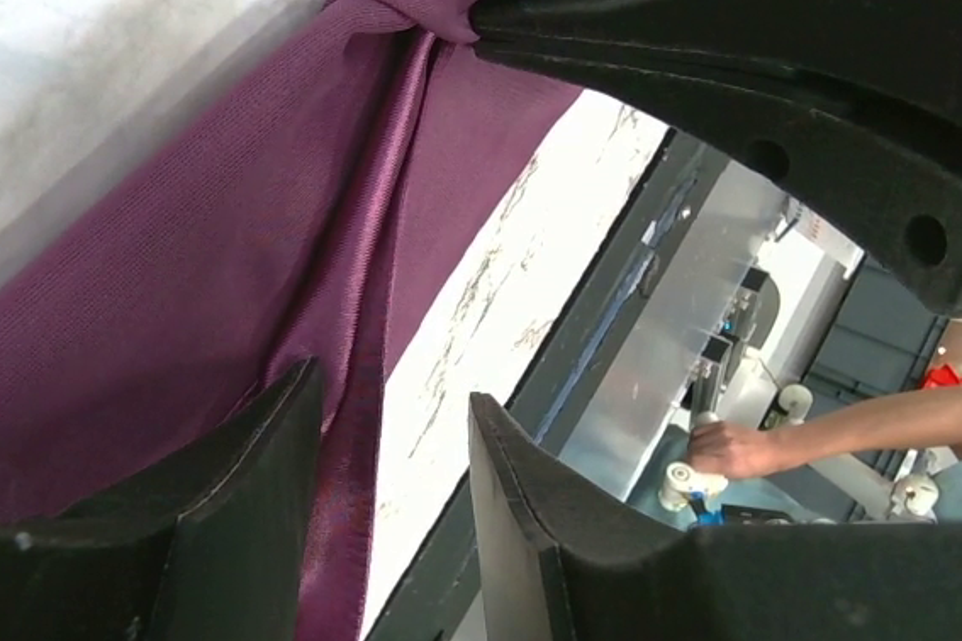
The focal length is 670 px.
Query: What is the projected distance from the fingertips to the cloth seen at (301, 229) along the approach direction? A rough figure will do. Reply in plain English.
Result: For the fingertips to be even with the cloth seen at (301, 229), the arm must advance 3 centimetres.
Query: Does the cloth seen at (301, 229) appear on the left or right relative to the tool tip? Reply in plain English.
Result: To bring the tool in line with the cloth seen at (301, 229), nudge it left.
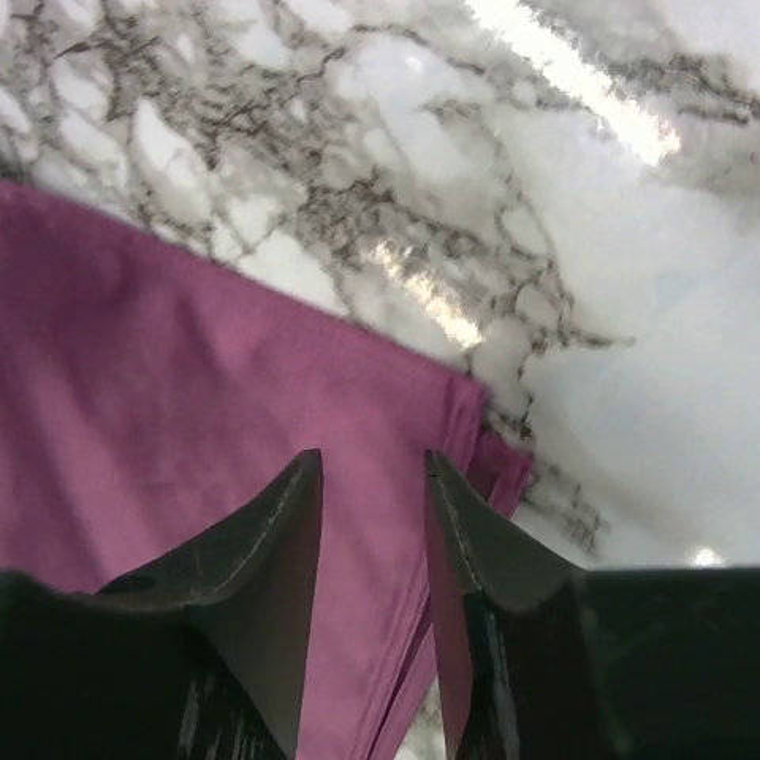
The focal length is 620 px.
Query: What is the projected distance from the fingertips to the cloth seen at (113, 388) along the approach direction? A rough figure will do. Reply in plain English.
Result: For the fingertips to be even with the cloth, the arm must advance 6 centimetres.
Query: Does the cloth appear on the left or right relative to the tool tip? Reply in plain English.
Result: To bring the tool in line with the cloth, nudge it left.
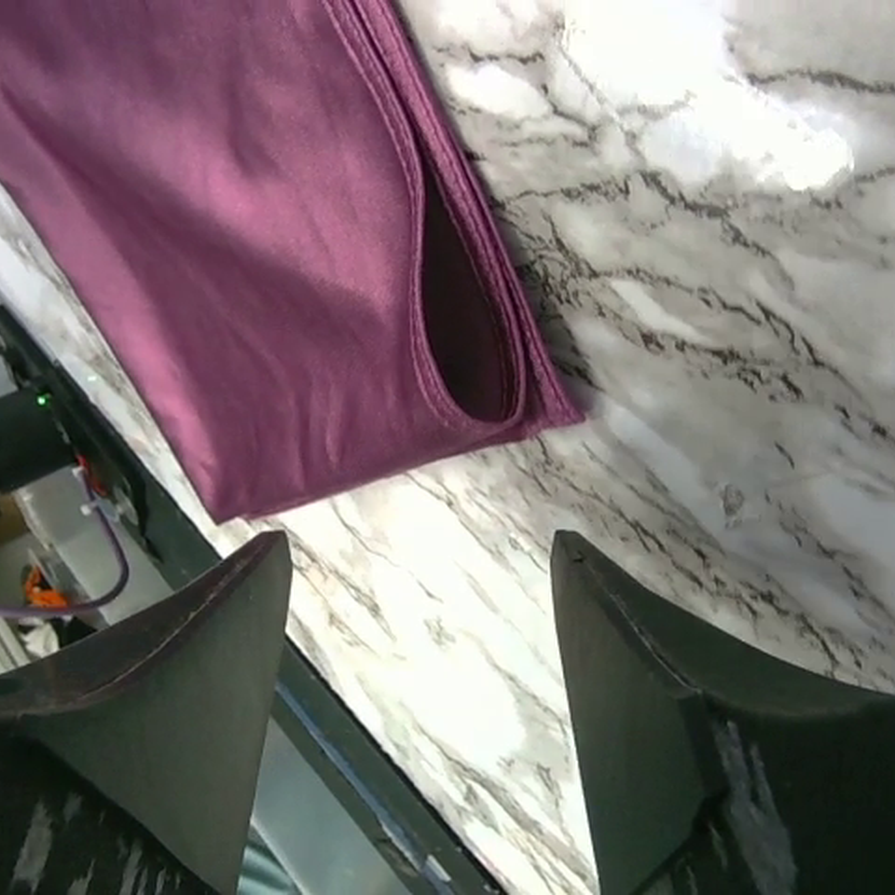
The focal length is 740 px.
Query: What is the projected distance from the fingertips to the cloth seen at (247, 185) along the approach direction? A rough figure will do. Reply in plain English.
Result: For the fingertips to be even with the cloth seen at (247, 185), the arm must advance 10 centimetres.
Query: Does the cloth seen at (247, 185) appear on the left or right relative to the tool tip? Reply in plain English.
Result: To bring the tool in line with the cloth seen at (247, 185), nudge it left.
